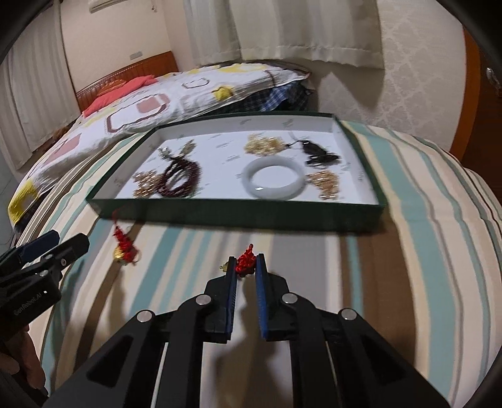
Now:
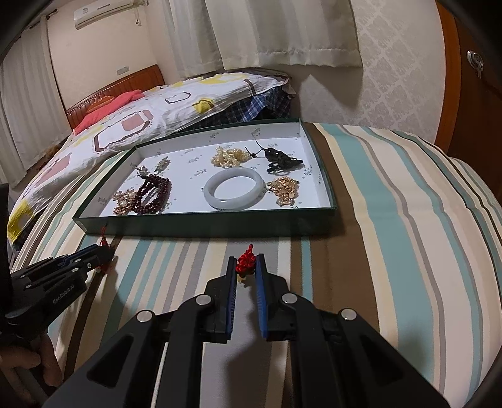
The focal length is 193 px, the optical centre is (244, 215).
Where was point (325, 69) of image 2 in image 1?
[347, 68]
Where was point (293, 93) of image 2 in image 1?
[312, 89]
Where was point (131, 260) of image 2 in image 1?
[158, 247]
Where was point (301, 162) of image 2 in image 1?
[337, 157]
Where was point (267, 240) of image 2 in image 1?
[311, 233]
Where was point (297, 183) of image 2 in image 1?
[338, 177]
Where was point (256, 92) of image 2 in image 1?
[276, 84]
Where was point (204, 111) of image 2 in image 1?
[223, 99]
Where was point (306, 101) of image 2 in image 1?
[325, 98]
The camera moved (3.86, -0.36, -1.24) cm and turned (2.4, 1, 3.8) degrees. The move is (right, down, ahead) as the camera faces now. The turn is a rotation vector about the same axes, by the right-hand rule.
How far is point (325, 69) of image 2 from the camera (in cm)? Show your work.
In image 1: (347, 68)
Lens distortion: too large to triangulate
Depth by eye ≈ 59.4 cm
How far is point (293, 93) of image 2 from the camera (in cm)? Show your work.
In image 1: (312, 89)
Lens distortion: too large to triangulate
Depth by eye ≈ 80.4 cm
